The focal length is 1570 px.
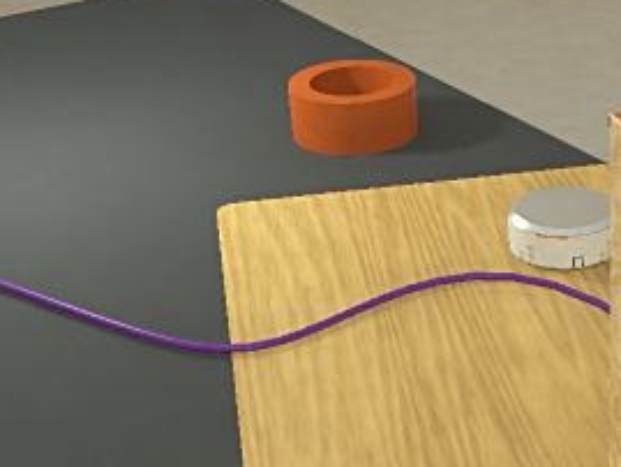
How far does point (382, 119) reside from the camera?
137.6cm

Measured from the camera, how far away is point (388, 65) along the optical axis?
1.445m

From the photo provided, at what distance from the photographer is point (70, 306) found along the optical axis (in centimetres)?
115.5

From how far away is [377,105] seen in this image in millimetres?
1369

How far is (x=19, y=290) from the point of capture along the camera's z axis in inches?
46.71

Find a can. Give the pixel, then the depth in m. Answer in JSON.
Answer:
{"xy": [562, 227], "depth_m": 1.139}

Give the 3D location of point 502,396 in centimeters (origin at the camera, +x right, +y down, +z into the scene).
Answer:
(12.2, 10.4, 100.2)

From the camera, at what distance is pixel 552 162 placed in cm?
133.8

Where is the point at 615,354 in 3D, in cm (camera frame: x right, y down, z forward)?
(17.1, 6.8, 87.5)

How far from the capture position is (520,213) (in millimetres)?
1166

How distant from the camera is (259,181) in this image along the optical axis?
1.349m
